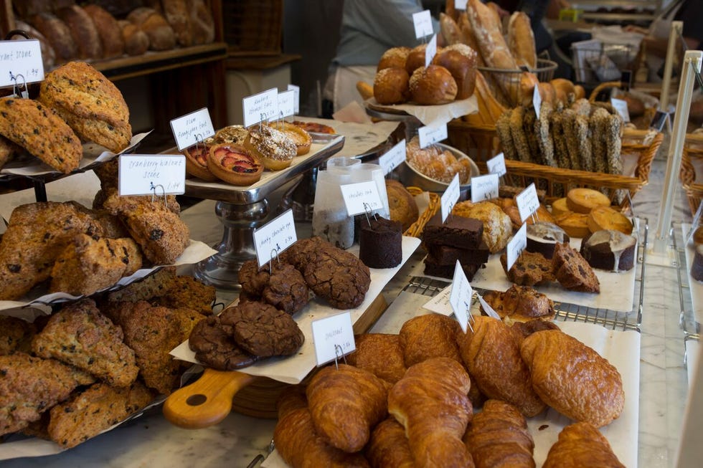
How long is the chocolate cookie at x=262, y=329 please, in cm? Format: JSON
Answer: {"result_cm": 10}
What distance is the chocolate cookie at x=262, y=329 from the camera at, in cm? Format: JSON
Answer: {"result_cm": 116}
How far off is the croissant at x=434, y=412 from whoever took this picture, in cm? Format: JSON
Answer: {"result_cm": 104}
Does the width of the croissant at x=434, y=412 exceed 20cm? Format: JSON
Answer: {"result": false}
length the chocolate chip scone at x=88, y=104 please
(in cm) Format: JSON
Answer: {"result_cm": 12}
depth from camera for the wicker basket at x=590, y=178
(in cm) Format: JSON
Answer: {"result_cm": 177}
In the actual world, the chocolate chip scone at x=88, y=104 is how far from the wicker basket at x=590, y=178, in cm? Format: JSON
Answer: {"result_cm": 97}
